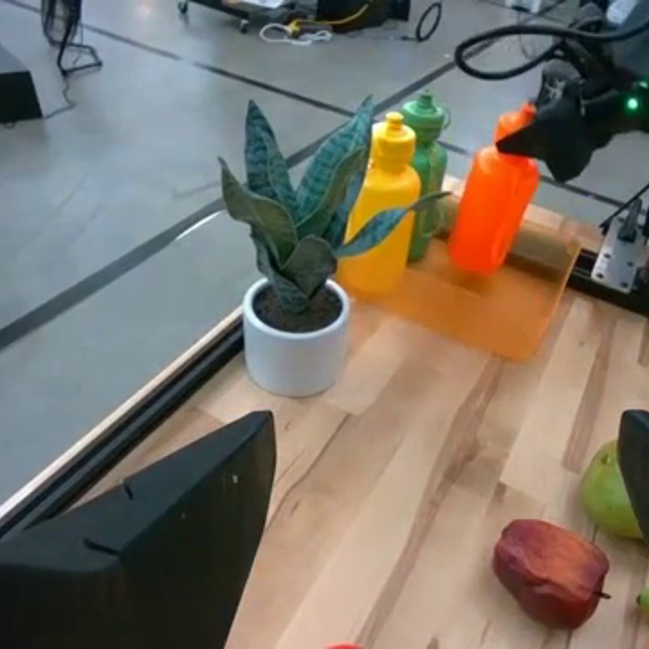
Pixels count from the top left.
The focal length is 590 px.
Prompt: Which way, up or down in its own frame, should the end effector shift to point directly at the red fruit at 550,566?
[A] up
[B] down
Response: [B] down

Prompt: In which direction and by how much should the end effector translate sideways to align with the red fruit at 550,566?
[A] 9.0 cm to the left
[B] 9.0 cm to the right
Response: [B] 9.0 cm to the right

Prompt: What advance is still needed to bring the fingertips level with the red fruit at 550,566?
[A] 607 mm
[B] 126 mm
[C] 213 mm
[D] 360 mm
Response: [C] 213 mm

